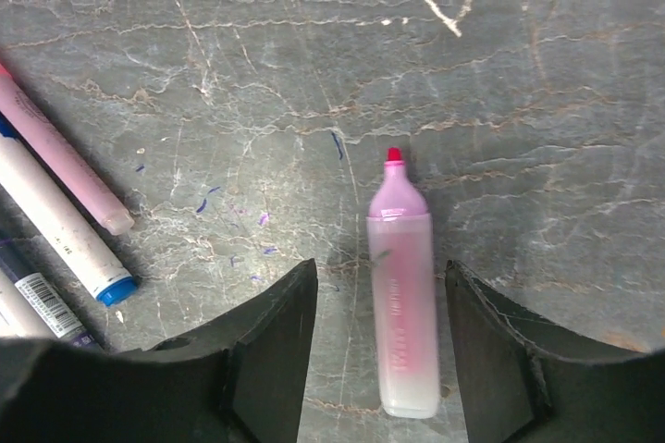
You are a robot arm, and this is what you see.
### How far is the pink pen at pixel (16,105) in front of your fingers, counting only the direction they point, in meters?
0.059 m

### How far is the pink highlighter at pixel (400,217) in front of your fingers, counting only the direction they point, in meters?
0.011 m

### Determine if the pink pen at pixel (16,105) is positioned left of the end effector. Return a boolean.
true

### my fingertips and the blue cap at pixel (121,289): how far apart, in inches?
4.3 in

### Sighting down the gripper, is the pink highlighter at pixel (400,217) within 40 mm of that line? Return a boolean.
true

